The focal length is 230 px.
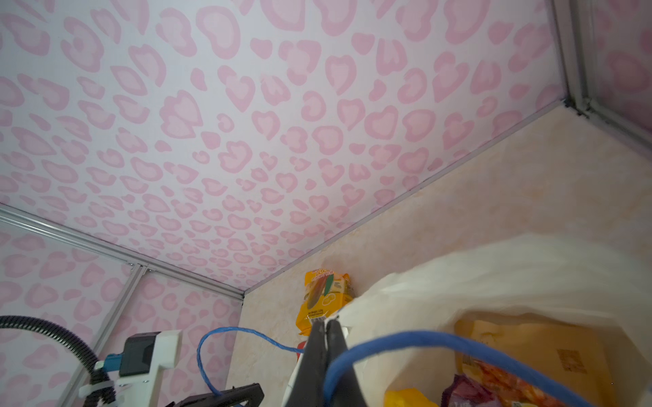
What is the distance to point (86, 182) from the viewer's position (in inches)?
23.99

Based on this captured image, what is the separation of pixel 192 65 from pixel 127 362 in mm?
437

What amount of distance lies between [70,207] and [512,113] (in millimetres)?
1167

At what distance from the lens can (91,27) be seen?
38.8 cm

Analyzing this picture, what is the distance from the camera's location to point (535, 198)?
38.8 cm

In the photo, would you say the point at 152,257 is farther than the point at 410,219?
Yes

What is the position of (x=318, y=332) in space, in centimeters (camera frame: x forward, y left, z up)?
(8.4, 0.2, -4.4)

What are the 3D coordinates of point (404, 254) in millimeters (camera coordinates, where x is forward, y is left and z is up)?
(518, -182, -106)

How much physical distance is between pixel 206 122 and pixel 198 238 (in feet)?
1.403

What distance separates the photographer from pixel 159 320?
80.3cm

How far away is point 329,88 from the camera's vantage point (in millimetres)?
441

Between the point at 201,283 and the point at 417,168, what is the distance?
0.905 metres

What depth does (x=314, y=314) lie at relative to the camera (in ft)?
1.713

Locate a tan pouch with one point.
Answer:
[529,348]

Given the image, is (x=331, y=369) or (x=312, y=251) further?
(x=312, y=251)

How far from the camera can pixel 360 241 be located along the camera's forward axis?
0.635 metres

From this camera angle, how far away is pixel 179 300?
0.874 m

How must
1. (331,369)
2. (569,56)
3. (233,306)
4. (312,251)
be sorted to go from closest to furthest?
(331,369) < (569,56) < (312,251) < (233,306)
